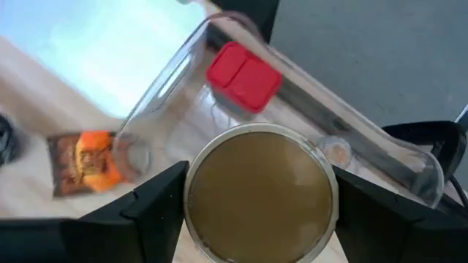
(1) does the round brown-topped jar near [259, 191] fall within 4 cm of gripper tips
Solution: Yep
